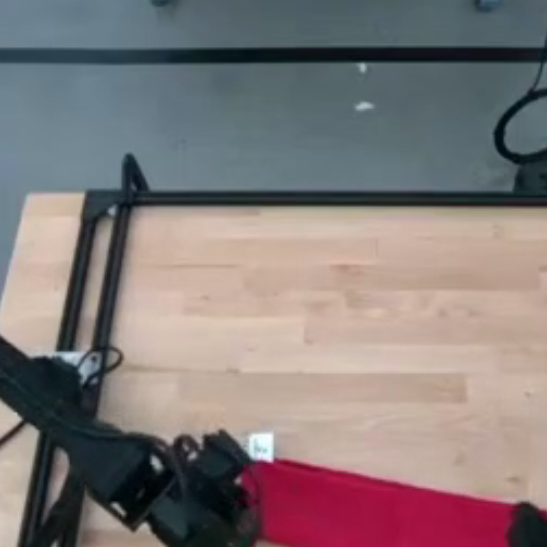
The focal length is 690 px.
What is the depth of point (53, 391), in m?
0.683
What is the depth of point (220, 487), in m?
0.819
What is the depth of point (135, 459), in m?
0.709
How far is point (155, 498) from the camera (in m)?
0.725
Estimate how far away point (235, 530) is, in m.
0.812
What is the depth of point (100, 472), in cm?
69.6
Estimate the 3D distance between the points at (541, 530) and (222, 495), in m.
0.377
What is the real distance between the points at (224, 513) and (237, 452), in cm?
7.9
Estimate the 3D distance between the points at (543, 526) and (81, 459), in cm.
51.9
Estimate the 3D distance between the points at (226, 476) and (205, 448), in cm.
4.9
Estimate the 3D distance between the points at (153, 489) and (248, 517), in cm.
13.5
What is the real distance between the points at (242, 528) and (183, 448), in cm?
14.2
